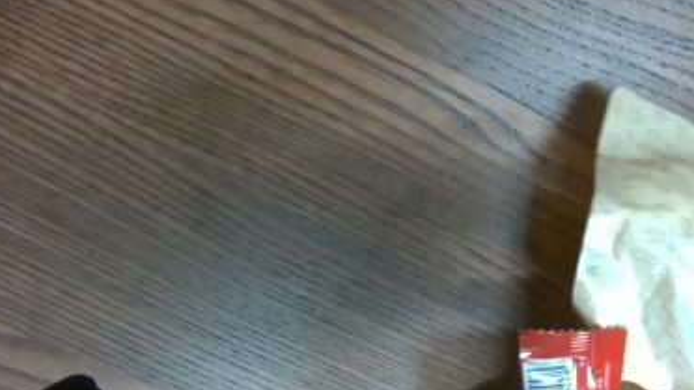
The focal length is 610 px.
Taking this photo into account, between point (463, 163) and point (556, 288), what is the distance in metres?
0.060

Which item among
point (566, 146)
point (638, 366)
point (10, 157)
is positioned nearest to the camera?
point (638, 366)

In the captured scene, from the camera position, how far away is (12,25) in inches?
8.72

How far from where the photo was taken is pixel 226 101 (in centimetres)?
21.9

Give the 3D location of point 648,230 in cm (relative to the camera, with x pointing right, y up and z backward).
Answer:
(9.4, -1.1, -17.8)

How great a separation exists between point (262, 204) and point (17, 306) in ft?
0.335

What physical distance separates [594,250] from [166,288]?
155mm

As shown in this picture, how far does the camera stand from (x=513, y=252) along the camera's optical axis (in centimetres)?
22.1

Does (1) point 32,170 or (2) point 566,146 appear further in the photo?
(1) point 32,170

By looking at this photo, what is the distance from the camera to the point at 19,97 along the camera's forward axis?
0.744 feet

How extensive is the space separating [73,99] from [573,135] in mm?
176

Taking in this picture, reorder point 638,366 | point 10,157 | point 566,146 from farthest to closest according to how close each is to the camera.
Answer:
point 10,157 → point 566,146 → point 638,366

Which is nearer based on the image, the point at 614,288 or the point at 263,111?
the point at 614,288

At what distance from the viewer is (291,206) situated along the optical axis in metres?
0.226

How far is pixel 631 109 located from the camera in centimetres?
19.3

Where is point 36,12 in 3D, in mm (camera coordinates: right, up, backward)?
(-103, 62, -220)

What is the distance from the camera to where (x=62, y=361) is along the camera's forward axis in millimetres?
249

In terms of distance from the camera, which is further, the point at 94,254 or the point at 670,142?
the point at 94,254

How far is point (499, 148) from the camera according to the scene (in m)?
0.213

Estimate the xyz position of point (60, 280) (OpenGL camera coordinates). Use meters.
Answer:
(-0.105, -0.032, -0.241)

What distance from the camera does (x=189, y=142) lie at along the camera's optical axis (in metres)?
0.224

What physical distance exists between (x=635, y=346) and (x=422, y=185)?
0.090 meters

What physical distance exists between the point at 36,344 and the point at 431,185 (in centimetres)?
16.3
